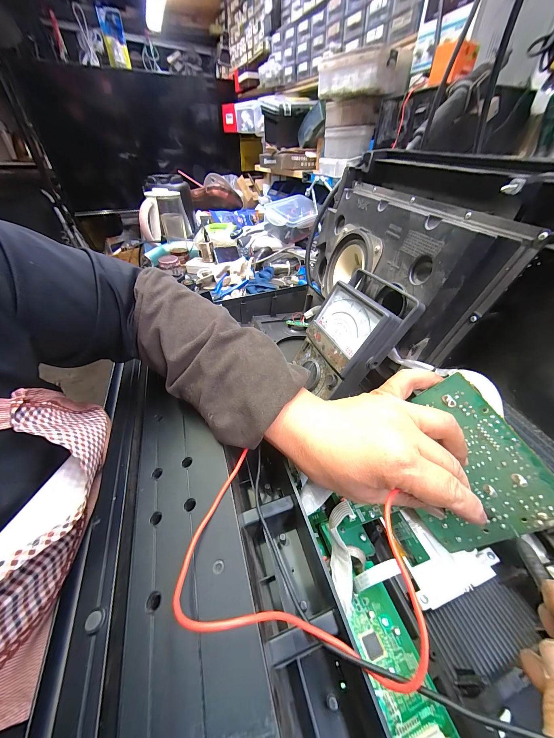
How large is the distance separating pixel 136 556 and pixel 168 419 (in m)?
0.128

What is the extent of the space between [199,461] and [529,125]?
86.8 centimetres

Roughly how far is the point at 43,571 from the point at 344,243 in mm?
510

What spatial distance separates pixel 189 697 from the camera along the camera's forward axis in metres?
0.139

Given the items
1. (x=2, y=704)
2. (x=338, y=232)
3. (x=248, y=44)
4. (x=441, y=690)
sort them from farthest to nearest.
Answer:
(x=248, y=44)
(x=338, y=232)
(x=441, y=690)
(x=2, y=704)

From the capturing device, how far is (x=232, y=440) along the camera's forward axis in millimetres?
234

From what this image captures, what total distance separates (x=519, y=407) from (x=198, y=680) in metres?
0.366

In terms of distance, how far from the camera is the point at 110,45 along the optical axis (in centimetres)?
139.3

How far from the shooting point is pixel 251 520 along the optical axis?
21.4cm

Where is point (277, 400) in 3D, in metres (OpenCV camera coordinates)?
(0.000, 0.027, 0.217)

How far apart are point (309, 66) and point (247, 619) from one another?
140.0 cm

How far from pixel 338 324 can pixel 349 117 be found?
682 millimetres

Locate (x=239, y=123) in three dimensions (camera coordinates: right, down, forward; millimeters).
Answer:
(-202, -1328, 1381)

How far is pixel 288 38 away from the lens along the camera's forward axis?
0.887 m

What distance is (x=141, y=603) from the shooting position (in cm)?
17.1

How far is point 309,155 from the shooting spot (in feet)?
3.165

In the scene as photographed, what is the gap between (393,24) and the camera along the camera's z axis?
58.1 cm

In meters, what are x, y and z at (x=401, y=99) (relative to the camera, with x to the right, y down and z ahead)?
(0.241, -0.521, 0.492)

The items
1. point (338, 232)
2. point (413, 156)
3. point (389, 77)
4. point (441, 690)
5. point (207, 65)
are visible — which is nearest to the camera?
point (441, 690)

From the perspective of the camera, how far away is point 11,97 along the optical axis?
4.673 ft

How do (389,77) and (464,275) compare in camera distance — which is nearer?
(464,275)

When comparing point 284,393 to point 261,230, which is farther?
point 261,230

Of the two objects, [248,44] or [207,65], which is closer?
[248,44]
